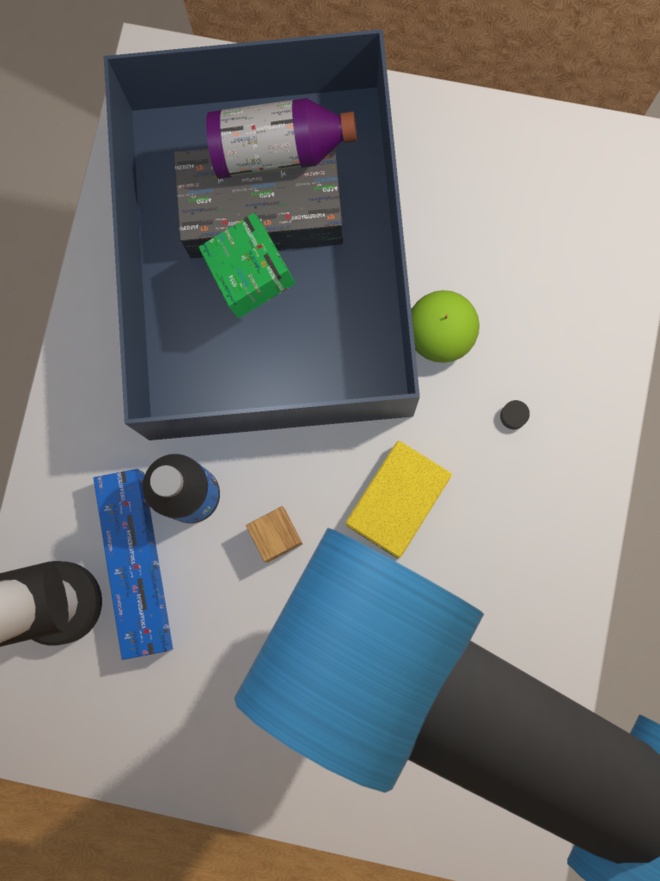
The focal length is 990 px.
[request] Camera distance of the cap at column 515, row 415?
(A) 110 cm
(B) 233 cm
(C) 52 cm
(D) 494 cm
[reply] A
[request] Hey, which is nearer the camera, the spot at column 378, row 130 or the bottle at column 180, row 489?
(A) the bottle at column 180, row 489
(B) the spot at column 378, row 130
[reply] A
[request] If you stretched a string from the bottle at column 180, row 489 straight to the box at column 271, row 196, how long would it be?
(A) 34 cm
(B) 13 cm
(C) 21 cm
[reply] A
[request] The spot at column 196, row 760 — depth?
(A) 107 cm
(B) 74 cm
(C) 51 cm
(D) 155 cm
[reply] A
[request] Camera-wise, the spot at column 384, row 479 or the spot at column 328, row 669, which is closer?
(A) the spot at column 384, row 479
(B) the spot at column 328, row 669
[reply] B
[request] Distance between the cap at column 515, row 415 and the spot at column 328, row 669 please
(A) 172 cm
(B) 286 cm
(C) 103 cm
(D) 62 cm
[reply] D
